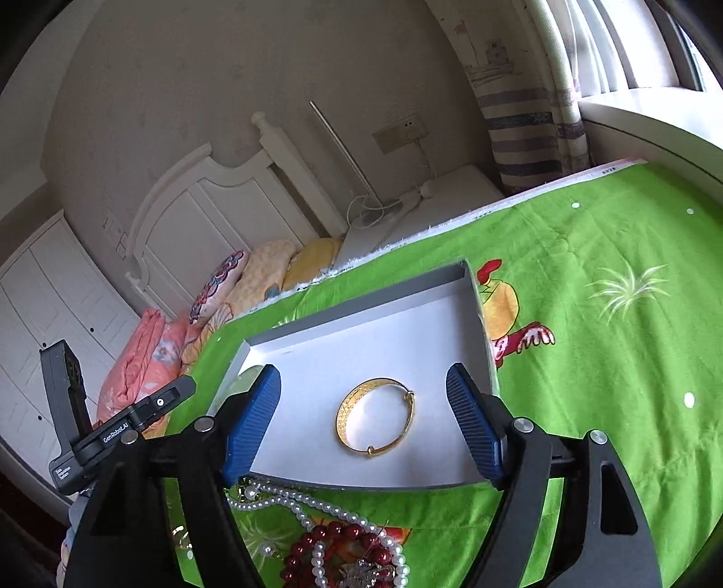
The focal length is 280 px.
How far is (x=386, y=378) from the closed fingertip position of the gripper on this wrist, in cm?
7.9

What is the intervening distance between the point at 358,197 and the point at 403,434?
924mm

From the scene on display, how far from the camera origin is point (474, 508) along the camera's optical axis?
10.8 centimetres

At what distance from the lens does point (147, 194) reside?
98.8 cm

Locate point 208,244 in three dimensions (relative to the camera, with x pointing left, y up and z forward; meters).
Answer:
(0.740, 0.261, 1.172)

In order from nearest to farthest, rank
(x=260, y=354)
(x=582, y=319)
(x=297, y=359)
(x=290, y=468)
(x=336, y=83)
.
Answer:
(x=582, y=319) < (x=290, y=468) < (x=297, y=359) < (x=260, y=354) < (x=336, y=83)

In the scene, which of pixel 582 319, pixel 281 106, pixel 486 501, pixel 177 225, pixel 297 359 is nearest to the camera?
pixel 486 501

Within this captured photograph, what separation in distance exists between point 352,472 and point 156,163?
1471 millimetres

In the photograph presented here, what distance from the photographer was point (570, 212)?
0.720ft

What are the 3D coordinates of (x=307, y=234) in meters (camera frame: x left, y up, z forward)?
(0.228, 0.262, 1.089)

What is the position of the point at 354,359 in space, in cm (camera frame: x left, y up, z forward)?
(0.8, -5.4, 24.8)

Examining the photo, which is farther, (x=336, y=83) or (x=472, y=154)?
(x=472, y=154)

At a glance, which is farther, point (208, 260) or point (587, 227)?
point (208, 260)

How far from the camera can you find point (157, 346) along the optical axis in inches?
37.87

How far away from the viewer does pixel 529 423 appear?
69 mm

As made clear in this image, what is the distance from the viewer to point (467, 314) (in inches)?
8.25

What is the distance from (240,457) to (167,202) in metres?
1.41

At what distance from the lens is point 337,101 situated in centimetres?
76.7

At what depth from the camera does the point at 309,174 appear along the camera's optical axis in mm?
923

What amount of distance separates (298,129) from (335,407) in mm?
959

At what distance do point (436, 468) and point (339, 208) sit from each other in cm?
100.1

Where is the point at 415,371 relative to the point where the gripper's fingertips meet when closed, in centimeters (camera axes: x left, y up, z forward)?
(-3.8, -1.7, 7.3)

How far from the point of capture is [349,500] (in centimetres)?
14.9

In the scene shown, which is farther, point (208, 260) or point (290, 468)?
point (208, 260)

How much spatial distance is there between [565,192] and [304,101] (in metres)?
0.89

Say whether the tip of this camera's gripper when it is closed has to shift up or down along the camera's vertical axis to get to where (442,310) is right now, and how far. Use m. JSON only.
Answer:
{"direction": "up", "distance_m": 0.027}

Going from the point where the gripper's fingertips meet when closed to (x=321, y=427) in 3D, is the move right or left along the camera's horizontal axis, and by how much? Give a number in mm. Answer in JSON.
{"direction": "left", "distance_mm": 36}
